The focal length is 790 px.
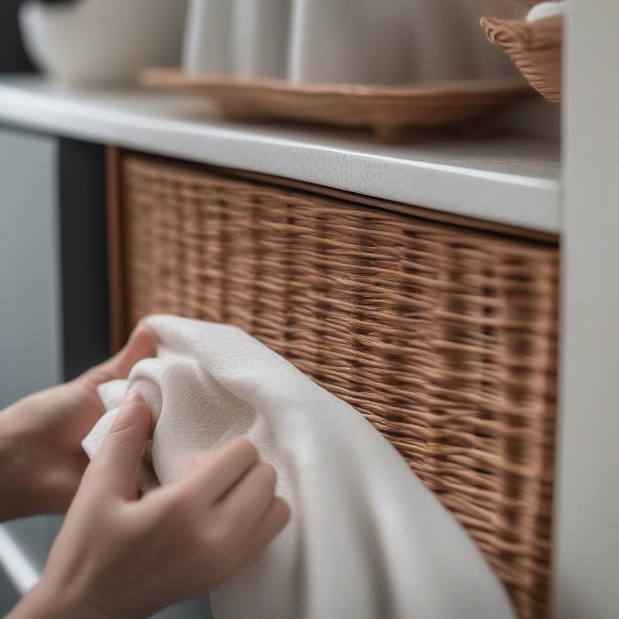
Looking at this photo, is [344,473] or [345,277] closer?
[344,473]

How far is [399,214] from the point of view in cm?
39

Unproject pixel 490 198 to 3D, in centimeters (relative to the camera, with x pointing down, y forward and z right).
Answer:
(-5, 33, 8)

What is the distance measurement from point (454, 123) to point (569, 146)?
204 millimetres

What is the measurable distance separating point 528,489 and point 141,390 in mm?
194

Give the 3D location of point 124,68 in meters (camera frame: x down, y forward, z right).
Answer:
(-0.27, 0.90, -0.21)

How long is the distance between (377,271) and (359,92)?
12cm

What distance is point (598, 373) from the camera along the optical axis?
1.00ft

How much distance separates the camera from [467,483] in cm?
37

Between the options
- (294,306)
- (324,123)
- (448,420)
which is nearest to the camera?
(448,420)

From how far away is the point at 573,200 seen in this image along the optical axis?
302mm

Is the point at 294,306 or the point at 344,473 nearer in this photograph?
the point at 344,473

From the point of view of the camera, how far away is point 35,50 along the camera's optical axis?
39.2 inches

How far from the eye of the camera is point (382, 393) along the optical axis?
0.41m

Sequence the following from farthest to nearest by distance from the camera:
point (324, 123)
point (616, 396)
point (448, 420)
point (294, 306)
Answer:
point (324, 123) → point (294, 306) → point (448, 420) → point (616, 396)

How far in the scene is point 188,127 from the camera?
540mm

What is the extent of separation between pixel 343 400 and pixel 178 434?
3.9 inches

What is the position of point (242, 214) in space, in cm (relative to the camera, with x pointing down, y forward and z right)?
(-6, 50, -4)

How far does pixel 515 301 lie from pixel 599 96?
88mm

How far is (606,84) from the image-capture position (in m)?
0.29

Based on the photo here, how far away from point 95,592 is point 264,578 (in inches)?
2.7

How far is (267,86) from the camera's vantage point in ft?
1.70

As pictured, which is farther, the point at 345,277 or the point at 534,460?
the point at 345,277
